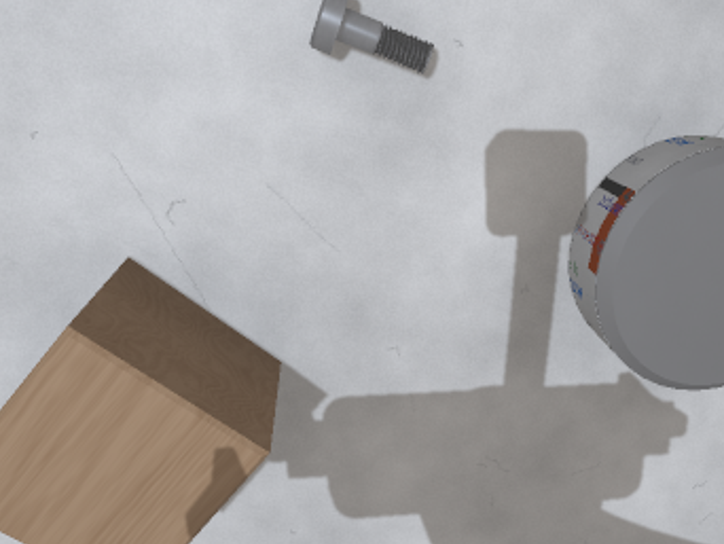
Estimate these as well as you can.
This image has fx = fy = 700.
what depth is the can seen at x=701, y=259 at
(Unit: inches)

About 8.4 inches

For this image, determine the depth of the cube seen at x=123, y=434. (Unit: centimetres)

About 19.1 centimetres

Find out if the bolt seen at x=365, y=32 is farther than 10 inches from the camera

No

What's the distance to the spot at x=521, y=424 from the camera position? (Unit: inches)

About 10.6 inches

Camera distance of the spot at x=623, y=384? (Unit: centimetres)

About 26.5 centimetres

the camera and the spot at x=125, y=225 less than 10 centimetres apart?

No

